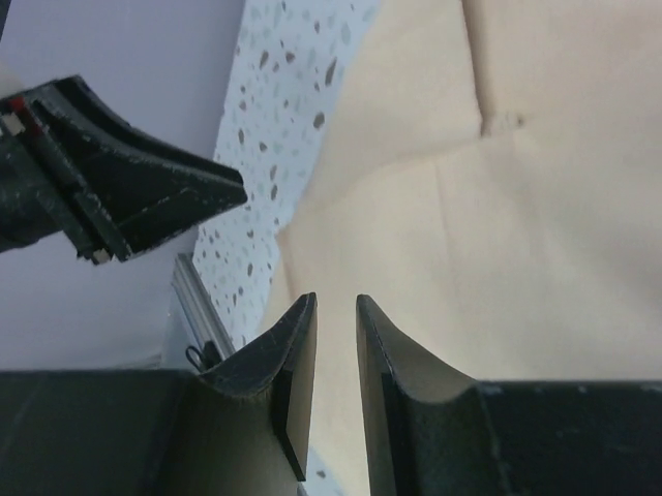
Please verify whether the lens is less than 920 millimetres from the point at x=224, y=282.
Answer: yes
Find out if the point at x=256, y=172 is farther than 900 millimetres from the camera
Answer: no
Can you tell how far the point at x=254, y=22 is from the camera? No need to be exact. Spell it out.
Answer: four hundred eighty-three millimetres
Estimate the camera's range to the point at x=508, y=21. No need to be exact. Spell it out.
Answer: two hundred thirty-nine millimetres
